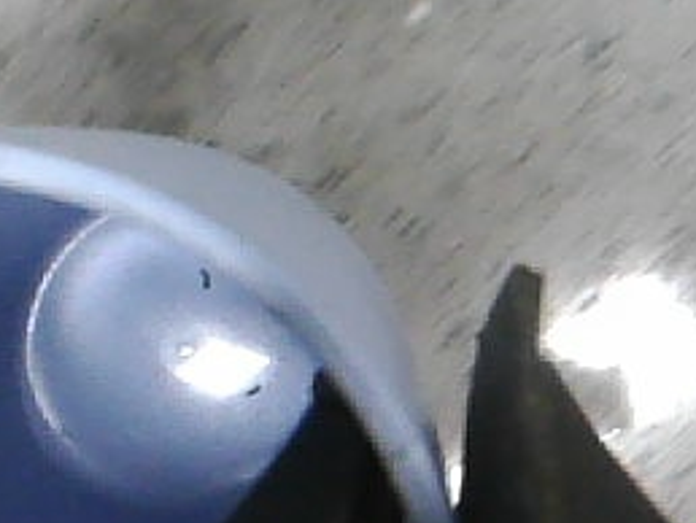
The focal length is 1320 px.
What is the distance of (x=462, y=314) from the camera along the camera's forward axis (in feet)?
0.805

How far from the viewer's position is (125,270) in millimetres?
193

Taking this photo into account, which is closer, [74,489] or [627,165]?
[74,489]

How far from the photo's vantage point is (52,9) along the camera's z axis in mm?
247

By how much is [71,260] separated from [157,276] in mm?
12

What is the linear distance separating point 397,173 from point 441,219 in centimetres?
1.2

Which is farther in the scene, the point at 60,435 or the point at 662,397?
the point at 662,397

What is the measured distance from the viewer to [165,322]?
0.194 metres

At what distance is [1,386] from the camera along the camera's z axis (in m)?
0.182

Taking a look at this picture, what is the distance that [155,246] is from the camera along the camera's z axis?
0.636 ft

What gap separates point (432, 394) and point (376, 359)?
0.150 m

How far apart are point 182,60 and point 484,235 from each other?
0.213ft

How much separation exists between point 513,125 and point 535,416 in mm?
149

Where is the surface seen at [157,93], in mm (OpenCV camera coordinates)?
(-35, -31, 247)

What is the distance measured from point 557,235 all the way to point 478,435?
0.137m

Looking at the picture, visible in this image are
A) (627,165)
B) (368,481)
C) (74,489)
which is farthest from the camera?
(627,165)

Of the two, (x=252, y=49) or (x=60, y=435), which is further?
(x=252, y=49)

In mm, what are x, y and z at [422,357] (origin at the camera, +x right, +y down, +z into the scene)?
(14, 18, 246)

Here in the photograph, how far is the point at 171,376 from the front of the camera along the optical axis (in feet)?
0.636

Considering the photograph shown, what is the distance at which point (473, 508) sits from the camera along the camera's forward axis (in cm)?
10.8

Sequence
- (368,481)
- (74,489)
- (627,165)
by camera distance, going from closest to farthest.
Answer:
(368,481) < (74,489) < (627,165)

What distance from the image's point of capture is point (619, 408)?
245 millimetres

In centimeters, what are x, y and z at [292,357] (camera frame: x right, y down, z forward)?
(-0.8, 1.4, 19.6)
